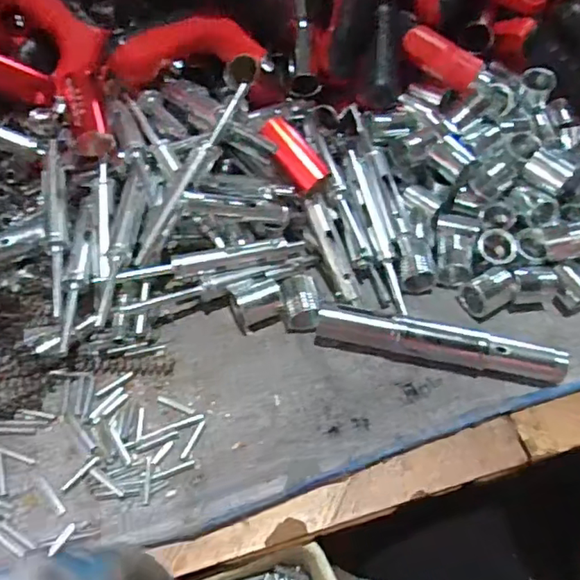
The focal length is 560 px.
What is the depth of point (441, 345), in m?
0.398
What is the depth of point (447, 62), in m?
0.487
